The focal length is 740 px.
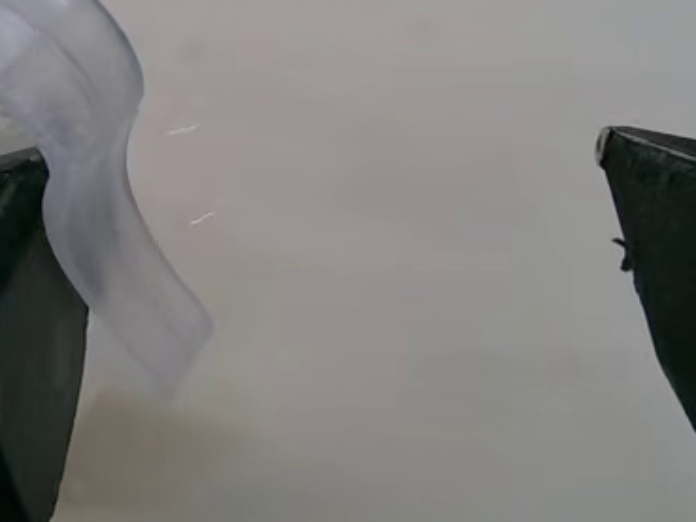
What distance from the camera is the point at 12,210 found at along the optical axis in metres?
0.067

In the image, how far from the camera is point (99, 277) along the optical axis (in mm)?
81

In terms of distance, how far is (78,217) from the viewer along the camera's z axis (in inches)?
2.94

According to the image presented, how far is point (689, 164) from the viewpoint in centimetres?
8.2

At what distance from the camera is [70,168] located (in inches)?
2.86

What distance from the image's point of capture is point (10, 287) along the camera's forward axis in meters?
0.063

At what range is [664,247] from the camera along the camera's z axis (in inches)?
3.41
